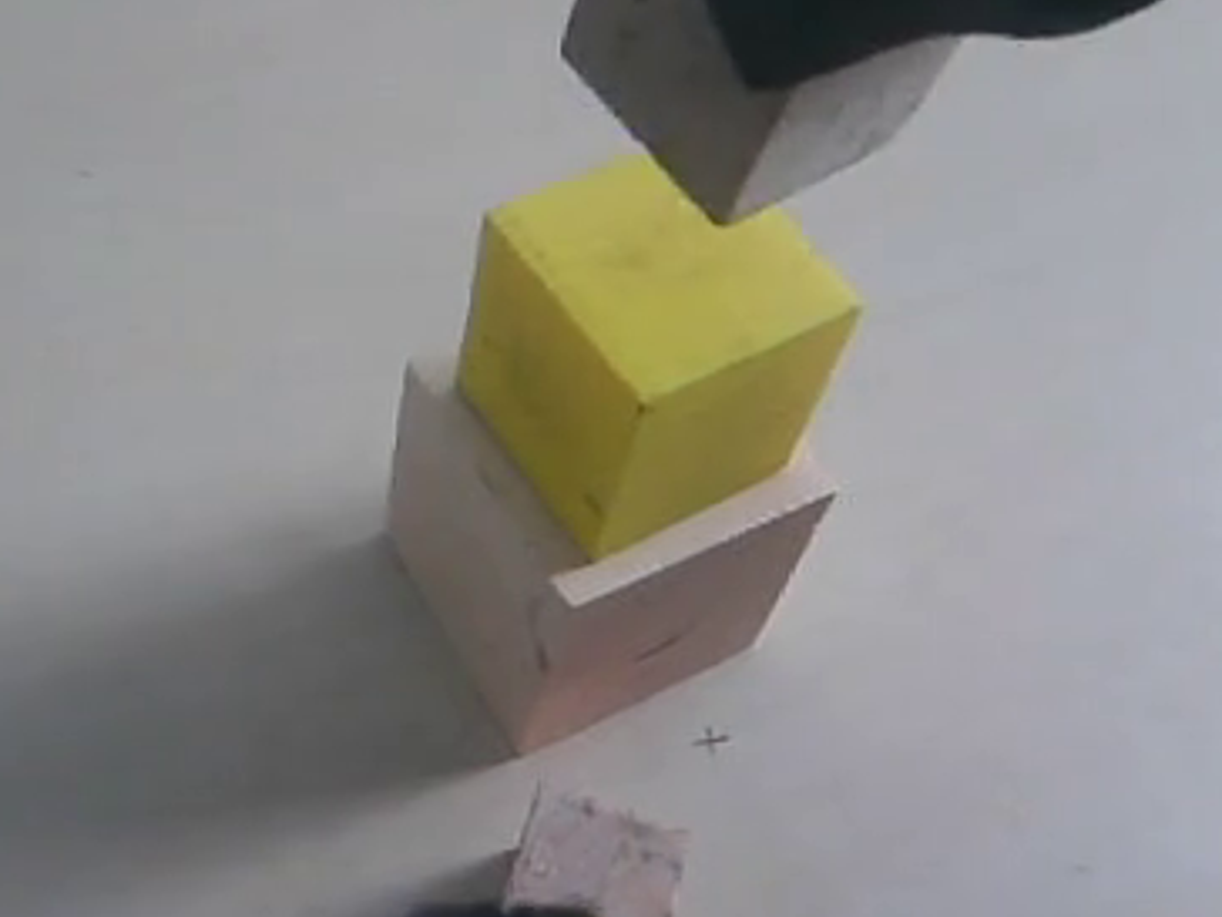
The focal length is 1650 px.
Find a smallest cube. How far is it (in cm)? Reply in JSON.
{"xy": [599, 878], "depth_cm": 38.4}
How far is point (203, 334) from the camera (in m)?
0.50
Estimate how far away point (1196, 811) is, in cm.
46.2
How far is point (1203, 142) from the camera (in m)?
0.61
